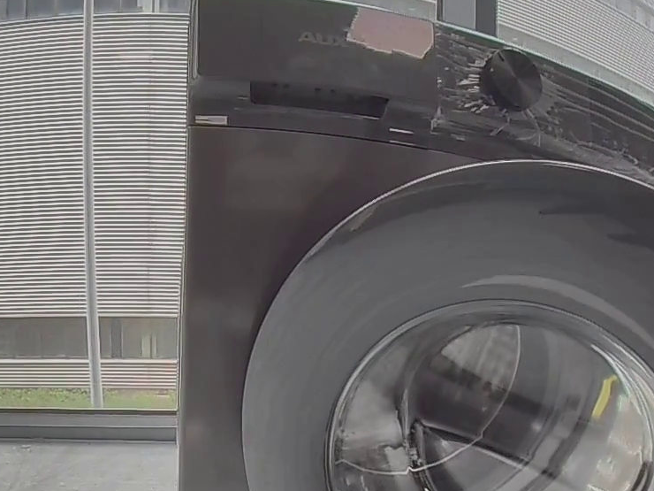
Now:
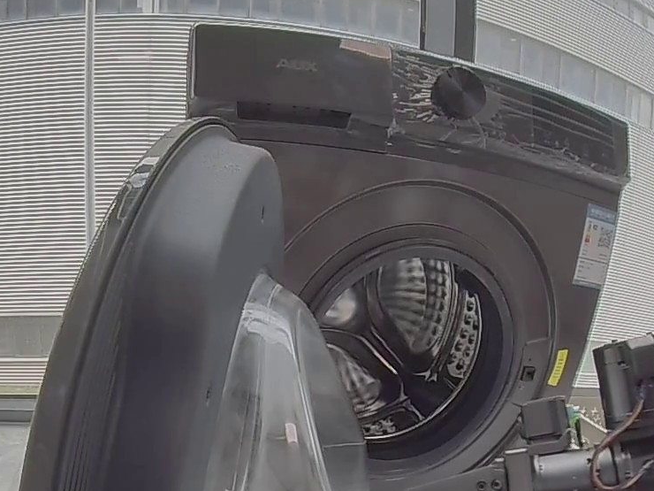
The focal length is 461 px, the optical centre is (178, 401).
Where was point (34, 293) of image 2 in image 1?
[32, 296]
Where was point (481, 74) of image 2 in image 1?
[535, 60]
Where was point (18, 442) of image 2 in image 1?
[8, 461]
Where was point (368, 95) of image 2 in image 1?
[407, 79]
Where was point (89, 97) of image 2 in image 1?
[83, 91]
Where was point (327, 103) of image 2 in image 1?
[360, 86]
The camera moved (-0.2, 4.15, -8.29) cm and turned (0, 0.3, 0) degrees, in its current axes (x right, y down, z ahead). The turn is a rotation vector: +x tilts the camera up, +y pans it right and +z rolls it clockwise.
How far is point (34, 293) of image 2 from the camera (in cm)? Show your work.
Match in image 1: (32, 296)
Lens distortion: small
Without the rotation = (32, 296) rotated by (0, -0.3, 0) degrees = (29, 296)
Disparity in x = 29 - 34 = -5 px, too small to triangulate
Estimated depth ≈ 126.6 cm
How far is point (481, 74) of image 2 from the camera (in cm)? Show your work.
Match in image 1: (535, 60)
Lens distortion: too large to triangulate
Estimated depth ≈ 38.7 cm
